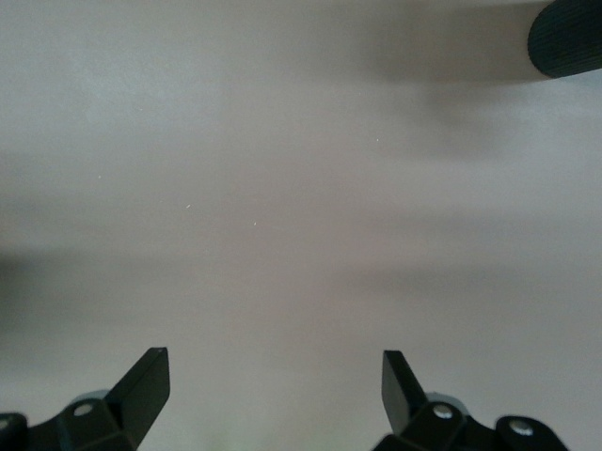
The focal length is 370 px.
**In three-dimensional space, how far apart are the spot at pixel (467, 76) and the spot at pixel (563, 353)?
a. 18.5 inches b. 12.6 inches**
a

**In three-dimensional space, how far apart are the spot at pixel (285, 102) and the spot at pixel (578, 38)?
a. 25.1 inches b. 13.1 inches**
b

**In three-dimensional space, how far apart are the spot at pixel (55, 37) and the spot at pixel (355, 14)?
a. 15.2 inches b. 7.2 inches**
a

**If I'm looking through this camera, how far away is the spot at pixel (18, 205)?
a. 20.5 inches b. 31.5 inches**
a

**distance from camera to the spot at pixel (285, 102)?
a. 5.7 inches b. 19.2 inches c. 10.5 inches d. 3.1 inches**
b

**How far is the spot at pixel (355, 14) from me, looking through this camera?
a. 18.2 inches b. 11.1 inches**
a

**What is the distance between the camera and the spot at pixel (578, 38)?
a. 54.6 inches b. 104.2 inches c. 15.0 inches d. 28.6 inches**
c

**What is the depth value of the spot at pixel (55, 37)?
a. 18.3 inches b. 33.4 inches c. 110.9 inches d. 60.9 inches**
a

